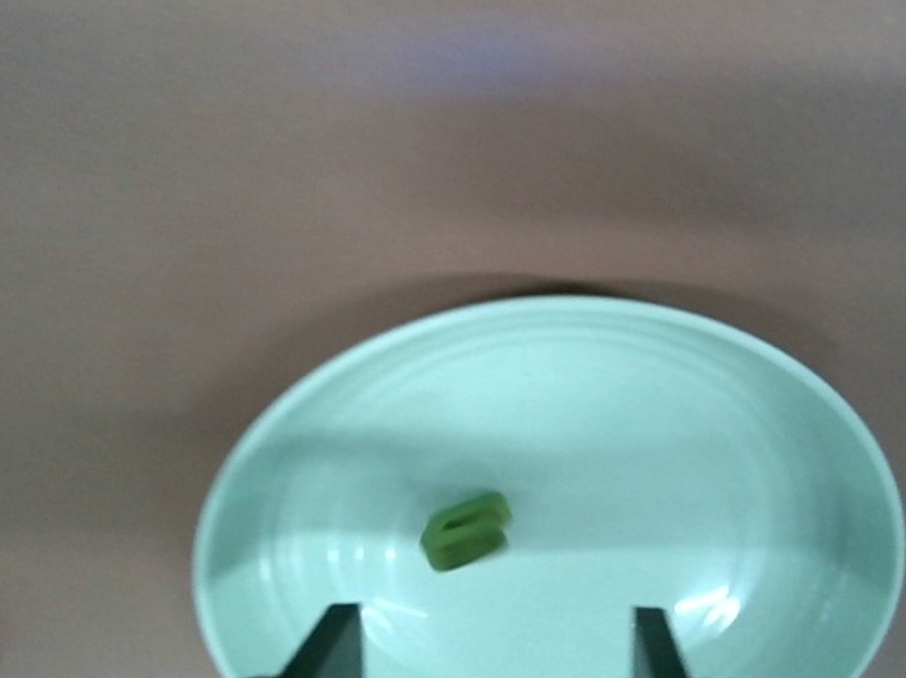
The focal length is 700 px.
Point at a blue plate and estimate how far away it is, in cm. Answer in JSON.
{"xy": [680, 472], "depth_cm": 20.2}
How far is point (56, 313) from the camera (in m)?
0.17
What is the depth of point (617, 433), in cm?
19.4
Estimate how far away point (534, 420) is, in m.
0.19
